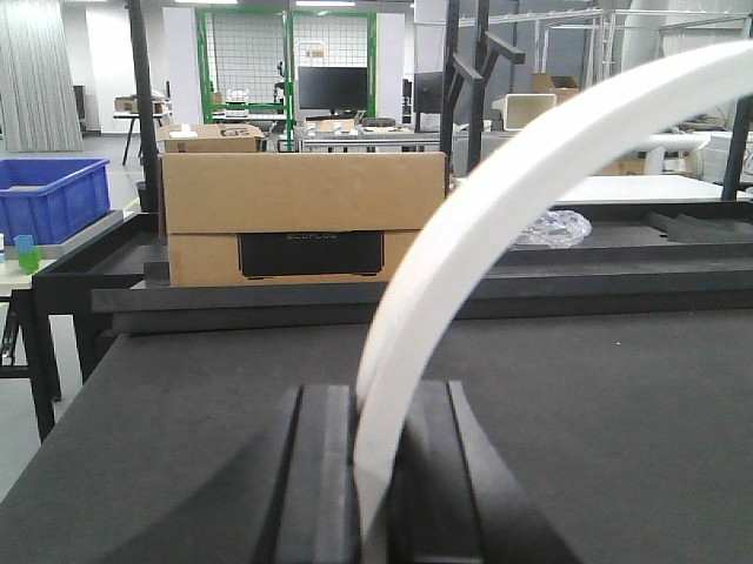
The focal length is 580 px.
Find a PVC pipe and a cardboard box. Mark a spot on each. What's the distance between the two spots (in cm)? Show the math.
PVC pipe: at (505, 187), depth ≈ 7.9 cm
Cardboard box: at (305, 219), depth ≈ 97.6 cm
Difference across the image ≈ 12.8 cm
Depth difference = 97.6 − 7.9 = 89.7 cm
Distance = √(difference across the image² + depth difference²) = √(12.8² + 89.7²) = 90.6 cm
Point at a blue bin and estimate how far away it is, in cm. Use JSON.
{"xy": [53, 194], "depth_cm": 142.3}
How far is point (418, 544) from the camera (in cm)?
6.9
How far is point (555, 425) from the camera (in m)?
0.67
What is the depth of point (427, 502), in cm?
7.5
